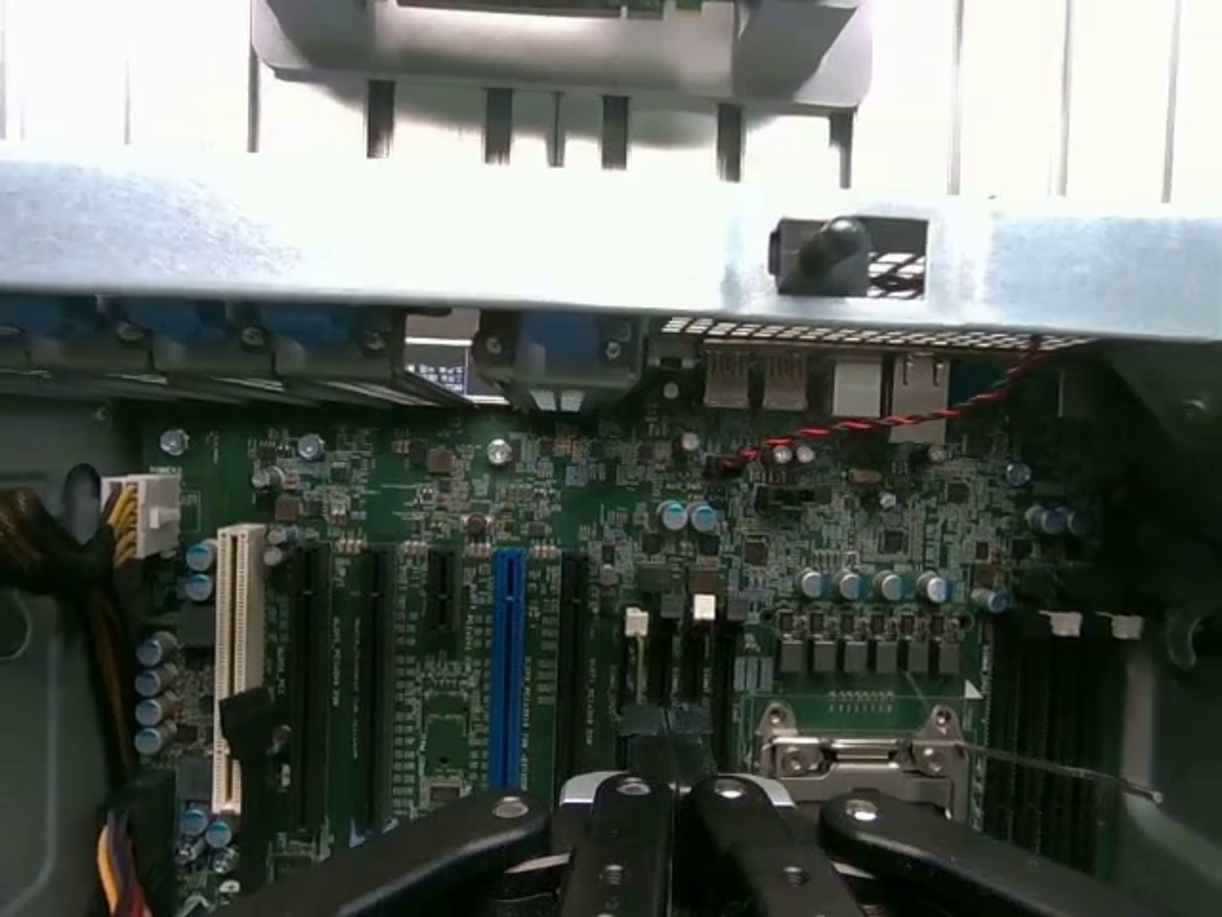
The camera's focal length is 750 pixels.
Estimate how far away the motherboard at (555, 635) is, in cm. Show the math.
Physical size ≈ 29.4 cm
Edge pixels: (142, 651), (1092, 615)
Size in the image = √((1092 − 142)² + (651 − 615)²) = 951 px
Distance = focal length × physical size / size in the image = 750 × 29.4 / 951 = 23.2 cm
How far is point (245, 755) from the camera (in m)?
0.22
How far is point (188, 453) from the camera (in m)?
0.23
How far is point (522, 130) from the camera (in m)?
0.26
